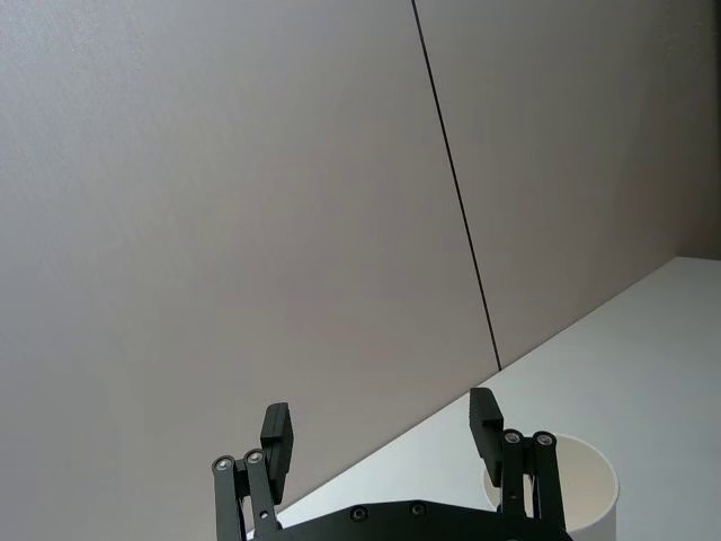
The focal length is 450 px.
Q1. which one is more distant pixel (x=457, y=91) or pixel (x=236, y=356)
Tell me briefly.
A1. Pixel (x=457, y=91), by depth.

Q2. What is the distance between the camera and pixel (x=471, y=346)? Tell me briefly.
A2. Estimated at 59.8 cm.

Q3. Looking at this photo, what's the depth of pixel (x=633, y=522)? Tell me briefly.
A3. Somewhere near 37.4 cm.

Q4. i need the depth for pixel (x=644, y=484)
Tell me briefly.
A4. I'd say 40.4 cm.

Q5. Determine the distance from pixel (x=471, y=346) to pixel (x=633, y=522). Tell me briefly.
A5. Straight line: 26.2 cm.

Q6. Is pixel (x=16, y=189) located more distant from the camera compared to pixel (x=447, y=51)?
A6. nope

